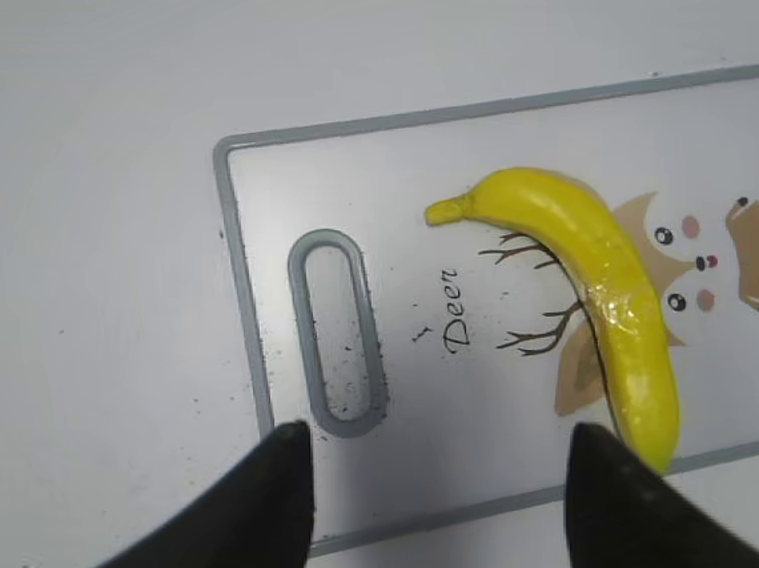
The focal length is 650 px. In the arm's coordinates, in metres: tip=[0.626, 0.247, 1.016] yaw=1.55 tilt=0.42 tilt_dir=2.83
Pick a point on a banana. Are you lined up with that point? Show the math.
Banana: at (537, 202)
Going straight down, the gripper lands at: (379, 378)
Gap right in the picture ≈ 0.075 m
Gap up in the picture ≈ 0.090 m
Picture right, in the arm's axes = (cos(yaw), sin(yaw)) = (cos(1.55), sin(1.55)) = (0.021, 1.000)
Picture up, in the arm's axes = (-sin(yaw), cos(yaw)) = (-1.000, 0.021)
Move = gap right * picture right + gap up * picture up = 0.075 * (0.021, 1.000) + 0.090 * (-1.000, 0.021) = (-0.088, 0.077) m
Target = tip + move = (0.626, 0.247) + (-0.088, 0.077) = (0.538, 0.324) m
Length of the move = sqrt((-0.088)^2 + 0.077^2) = 0.117 m
Lined up (within 0.02 m)? 0.117 >= 0.02, so no
